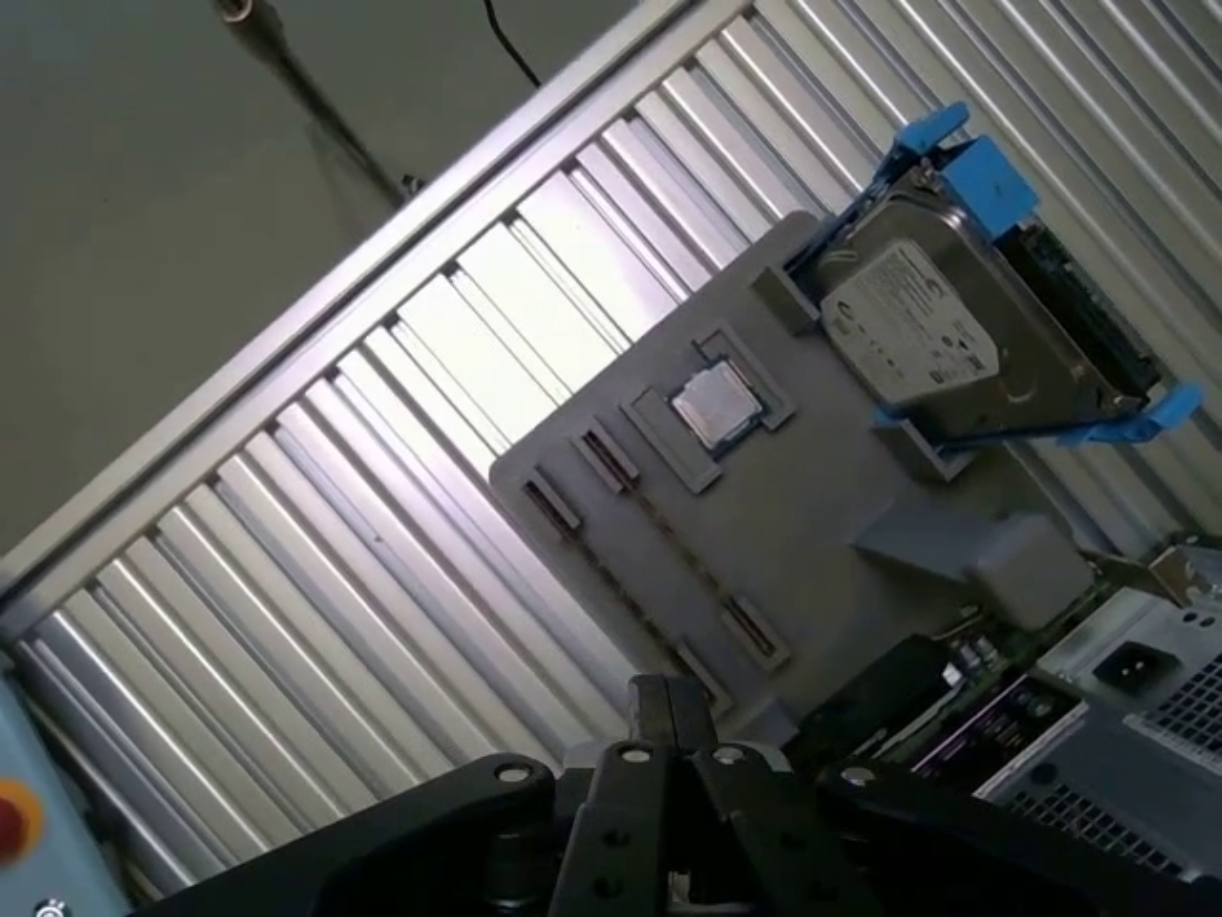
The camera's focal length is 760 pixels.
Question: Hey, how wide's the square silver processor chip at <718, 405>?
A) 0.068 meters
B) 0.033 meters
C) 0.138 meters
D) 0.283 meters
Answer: B)

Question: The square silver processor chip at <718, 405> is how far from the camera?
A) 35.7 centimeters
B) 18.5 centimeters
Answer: A)

